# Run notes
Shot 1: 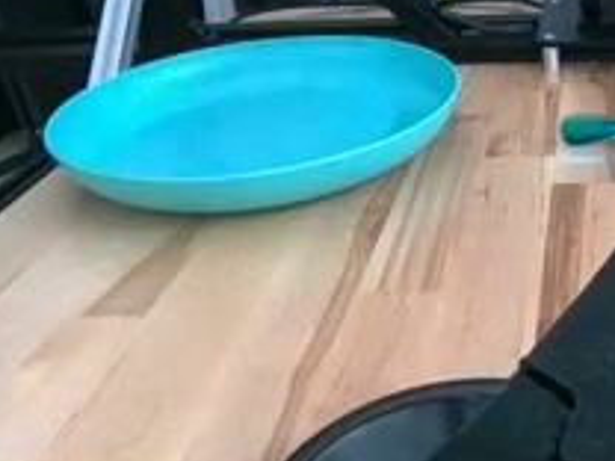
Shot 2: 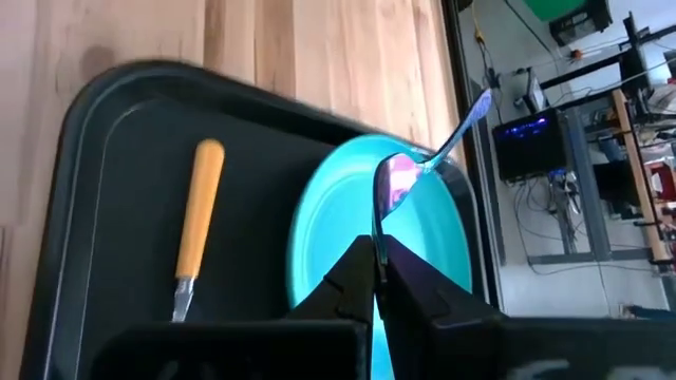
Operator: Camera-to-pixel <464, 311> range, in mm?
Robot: 61 millimeters
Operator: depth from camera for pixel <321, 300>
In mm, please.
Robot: 64 millimeters
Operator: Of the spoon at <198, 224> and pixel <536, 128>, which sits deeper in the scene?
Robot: pixel <536, 128>
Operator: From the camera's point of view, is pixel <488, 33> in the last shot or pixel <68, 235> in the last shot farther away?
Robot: pixel <488, 33> in the last shot
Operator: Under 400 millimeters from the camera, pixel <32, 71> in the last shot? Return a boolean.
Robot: true
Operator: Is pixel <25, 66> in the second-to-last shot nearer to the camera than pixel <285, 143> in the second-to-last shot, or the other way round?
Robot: pixel <285, 143> in the second-to-last shot
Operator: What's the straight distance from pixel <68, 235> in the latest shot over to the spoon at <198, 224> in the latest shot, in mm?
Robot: 71 millimeters
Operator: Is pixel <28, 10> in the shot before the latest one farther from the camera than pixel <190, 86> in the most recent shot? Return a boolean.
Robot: true
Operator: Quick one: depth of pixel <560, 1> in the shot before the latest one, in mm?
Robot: 780 millimeters
